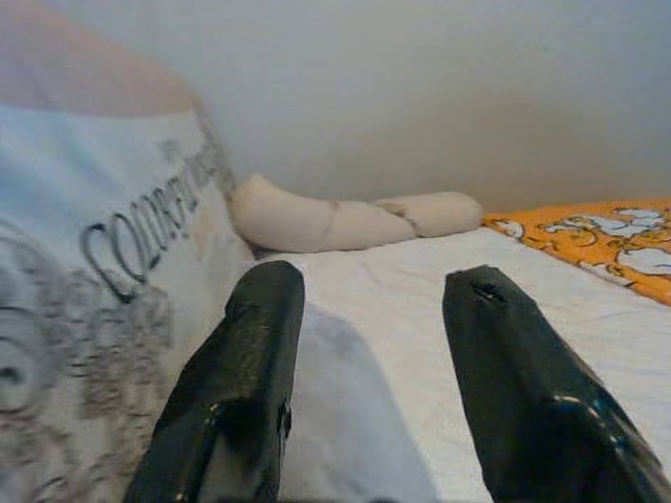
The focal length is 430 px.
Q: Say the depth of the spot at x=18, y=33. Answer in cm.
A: 27.3cm
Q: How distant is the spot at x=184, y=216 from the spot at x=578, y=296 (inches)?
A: 29.1in
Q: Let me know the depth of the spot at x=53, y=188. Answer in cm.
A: 24.6cm
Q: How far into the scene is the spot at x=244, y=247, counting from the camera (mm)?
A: 988mm
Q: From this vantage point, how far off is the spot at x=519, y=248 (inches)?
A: 42.9in
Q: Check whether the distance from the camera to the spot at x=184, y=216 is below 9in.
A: no
